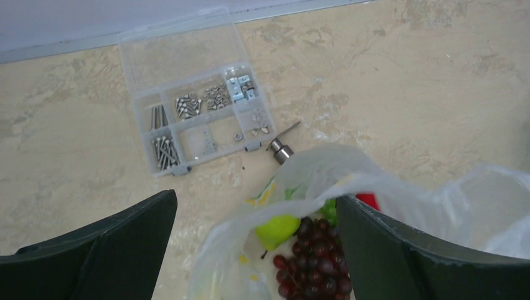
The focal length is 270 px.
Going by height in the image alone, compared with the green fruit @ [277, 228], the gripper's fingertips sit higher.
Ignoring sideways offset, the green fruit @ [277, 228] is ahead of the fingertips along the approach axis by 7.8 centimeters.
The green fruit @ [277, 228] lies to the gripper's right.
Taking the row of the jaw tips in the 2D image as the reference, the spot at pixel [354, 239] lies below it.
